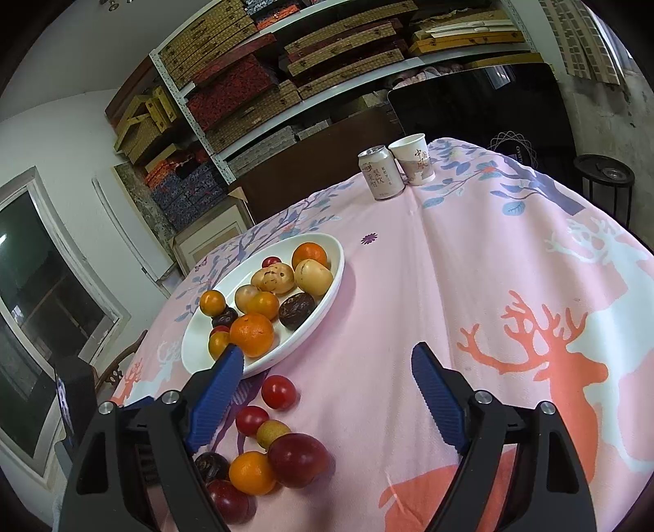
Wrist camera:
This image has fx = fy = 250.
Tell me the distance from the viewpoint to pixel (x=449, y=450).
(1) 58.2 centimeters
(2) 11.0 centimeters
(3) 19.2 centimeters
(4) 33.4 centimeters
2
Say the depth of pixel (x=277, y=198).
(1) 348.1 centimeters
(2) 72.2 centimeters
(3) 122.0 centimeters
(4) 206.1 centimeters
3
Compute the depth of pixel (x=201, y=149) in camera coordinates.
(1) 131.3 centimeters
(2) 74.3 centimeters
1
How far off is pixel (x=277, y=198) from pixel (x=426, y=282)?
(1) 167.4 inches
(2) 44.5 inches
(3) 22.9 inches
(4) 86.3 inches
2
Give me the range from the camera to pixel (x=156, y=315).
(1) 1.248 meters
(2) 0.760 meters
1
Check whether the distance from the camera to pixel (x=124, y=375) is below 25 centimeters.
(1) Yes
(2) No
2
